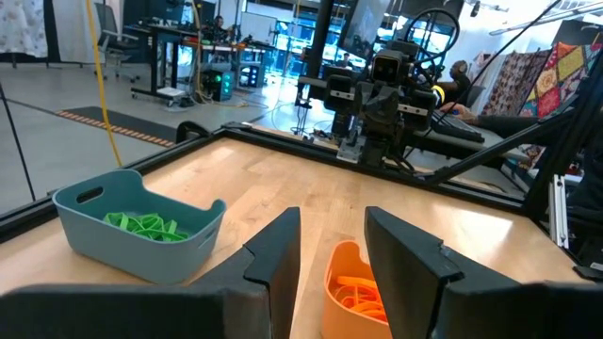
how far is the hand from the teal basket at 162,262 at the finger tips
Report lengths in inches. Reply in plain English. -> Straight-line range from the fingertips to the teal basket at 162,262: 8.7 inches.
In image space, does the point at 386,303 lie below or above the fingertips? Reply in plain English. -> In the frame, the point at 386,303 is below the fingertips.
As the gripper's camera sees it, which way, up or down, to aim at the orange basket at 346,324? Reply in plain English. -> Seen from the hand camera, aiming at the orange basket at 346,324 calls for a shift down.
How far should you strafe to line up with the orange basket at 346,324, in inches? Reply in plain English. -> In the left-right direction, the orange basket at 346,324 is displaced from the claw by 0.9 inches to the right.
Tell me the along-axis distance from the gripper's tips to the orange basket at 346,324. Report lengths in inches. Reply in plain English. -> Counting only the direction the gripper points, the orange basket at 346,324 is ahead of the jaw tips by 3.5 inches.
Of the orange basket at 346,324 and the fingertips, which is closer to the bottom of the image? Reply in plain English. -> The orange basket at 346,324 is closer to the bottom edge than the fingertips.
